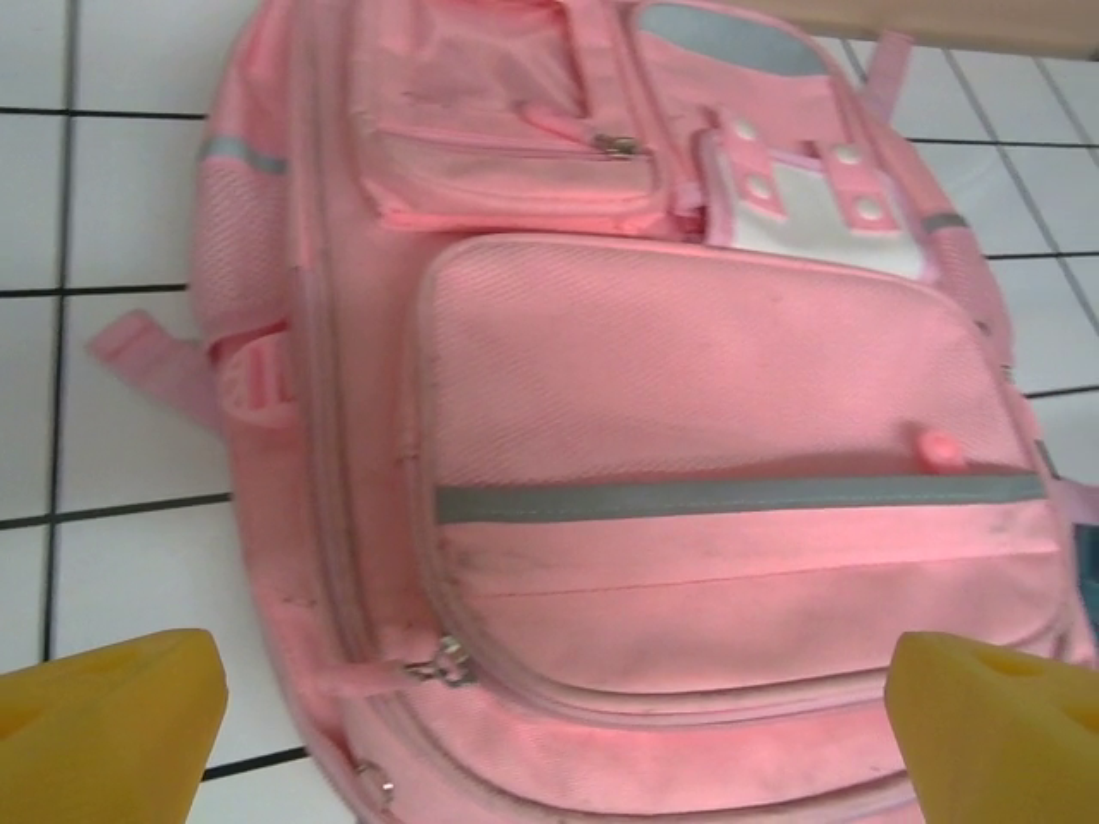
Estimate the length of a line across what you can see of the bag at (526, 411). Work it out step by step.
Real size ≈ 33.6 cm
Edge pixels: (184, 411), (1029, 411)
Size in the image = 1029 - 184 = 845 px
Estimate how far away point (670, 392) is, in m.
0.214
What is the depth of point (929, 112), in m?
0.499
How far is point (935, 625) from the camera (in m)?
0.204
